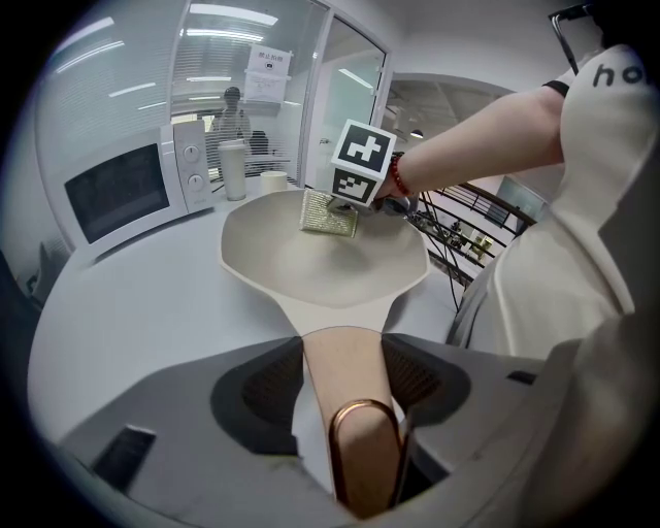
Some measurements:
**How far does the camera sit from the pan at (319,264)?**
28.5 cm

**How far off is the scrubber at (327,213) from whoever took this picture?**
34.1 cm

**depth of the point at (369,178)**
16.8 cm

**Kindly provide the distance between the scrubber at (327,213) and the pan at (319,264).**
12.6 cm

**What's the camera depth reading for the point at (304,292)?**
23.4 cm

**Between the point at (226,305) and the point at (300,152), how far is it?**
158.1 cm

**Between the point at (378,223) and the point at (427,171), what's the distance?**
15.7 cm

